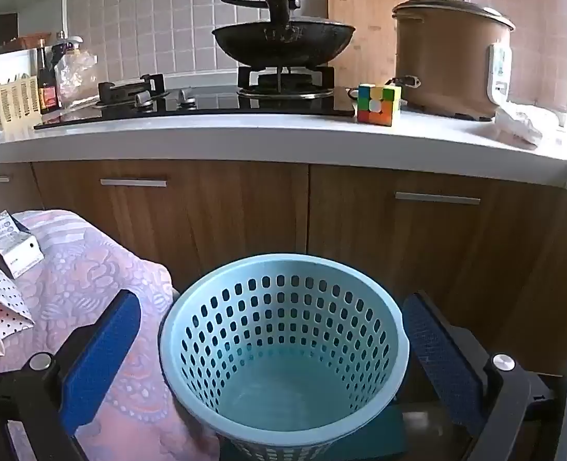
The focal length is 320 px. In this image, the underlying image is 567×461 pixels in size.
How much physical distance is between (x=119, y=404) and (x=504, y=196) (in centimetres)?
55.9

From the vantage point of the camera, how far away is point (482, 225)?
17.88 inches

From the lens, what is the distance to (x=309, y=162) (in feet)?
1.423

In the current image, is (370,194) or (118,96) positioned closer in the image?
(370,194)

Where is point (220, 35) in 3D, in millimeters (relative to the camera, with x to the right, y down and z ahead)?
(-128, -396, 558)

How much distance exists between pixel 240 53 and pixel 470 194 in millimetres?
505

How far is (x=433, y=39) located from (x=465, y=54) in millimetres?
71

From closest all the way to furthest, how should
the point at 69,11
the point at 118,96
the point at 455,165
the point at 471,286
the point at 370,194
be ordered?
the point at 455,165 < the point at 370,194 < the point at 471,286 < the point at 118,96 < the point at 69,11

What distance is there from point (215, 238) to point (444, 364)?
49.2cm

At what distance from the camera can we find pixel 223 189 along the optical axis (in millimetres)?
491

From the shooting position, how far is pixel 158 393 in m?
0.243

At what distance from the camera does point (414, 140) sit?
392 millimetres

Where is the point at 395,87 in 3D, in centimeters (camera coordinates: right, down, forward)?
(16.4, -20.5, 41.2)

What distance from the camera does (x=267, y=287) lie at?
17.91 inches

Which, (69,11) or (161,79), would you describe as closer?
(161,79)

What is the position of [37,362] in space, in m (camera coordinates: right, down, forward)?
(-0.068, 0.038, 0.064)

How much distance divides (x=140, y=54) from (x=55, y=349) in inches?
40.83

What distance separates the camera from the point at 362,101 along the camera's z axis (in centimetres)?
42.4

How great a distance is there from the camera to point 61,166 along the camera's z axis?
513 millimetres

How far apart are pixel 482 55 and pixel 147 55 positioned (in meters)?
1.006

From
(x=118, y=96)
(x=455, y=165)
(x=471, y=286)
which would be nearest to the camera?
(x=455, y=165)

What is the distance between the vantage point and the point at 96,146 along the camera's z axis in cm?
46.9
